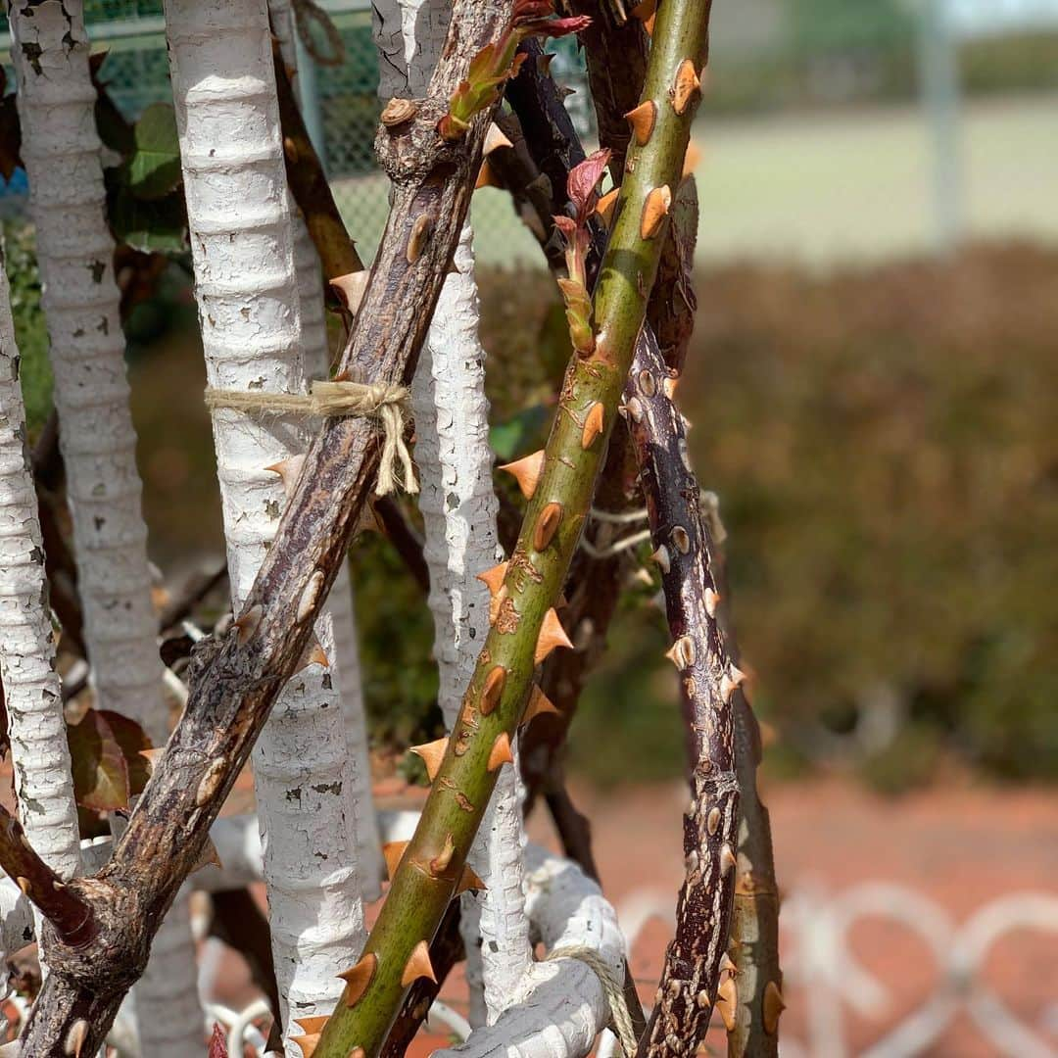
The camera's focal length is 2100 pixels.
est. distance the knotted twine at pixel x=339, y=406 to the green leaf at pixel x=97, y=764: 144 mm
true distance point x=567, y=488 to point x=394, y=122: 88 mm
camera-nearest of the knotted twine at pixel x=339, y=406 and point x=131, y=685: The knotted twine at pixel x=339, y=406
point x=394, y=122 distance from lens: 455 mm
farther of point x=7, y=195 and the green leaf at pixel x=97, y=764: Point x=7, y=195
